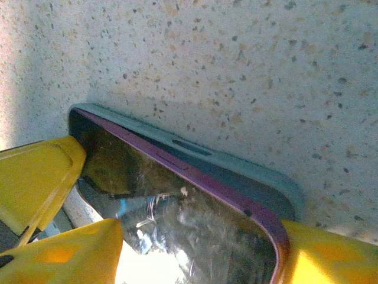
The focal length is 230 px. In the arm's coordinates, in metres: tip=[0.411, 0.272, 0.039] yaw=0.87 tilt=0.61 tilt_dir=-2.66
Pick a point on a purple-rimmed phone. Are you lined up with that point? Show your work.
Purple-rimmed phone: at (195, 207)
Spot straight below the gripper: (200, 223)
Offset right in the picture ~ -0.003 m
Offset up in the picture ~ 0.007 m
Picture right, in the arm's axes = (cos(yaw), sin(yaw)) = (cos(0.87), sin(0.87)) = (0.645, 0.764)
Picture up, in the arm's axes = (-sin(yaw), cos(yaw)) = (-0.764, 0.645)
Move = offset right * picture right + offset up * picture up = -0.003 * (0.645, 0.764) + 0.007 * (-0.764, 0.645) = (-0.007, 0.002) m
Target = tip + move = (0.411, 0.272) + (-0.007, 0.002) = (0.404, 0.274) m
Length of the move = sqrt((-0.007)**2 + 0.002**2) = 0.007 m
Lined up (within 0.02 m)? 0.007 < 0.02, so yes
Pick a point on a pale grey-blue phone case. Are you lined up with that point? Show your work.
Pale grey-blue phone case: at (242, 171)
Spot straight below the gripper: (200, 223)
Offset right in the picture ~ 0.012 m
Offset up in the picture ~ 0.022 m
Picture right, in the arm's axes = (cos(yaw), sin(yaw)) = (cos(0.87), sin(0.87)) = (0.645, 0.764)
Picture up, in the arm's axes = (-sin(yaw), cos(yaw)) = (-0.764, 0.645)
Move = offset right * picture right + offset up * picture up = 0.012 * (0.645, 0.764) + 0.022 * (-0.764, 0.645) = (-0.009, 0.023) m
Target = tip + move = (0.411, 0.272) + (-0.009, 0.023) = (0.402, 0.295) m
Length of the move = sqrt((-0.009)**2 + 0.023**2) = 0.025 m
Lined up (within 0.02 m)? 0.025 >= 0.02, so no
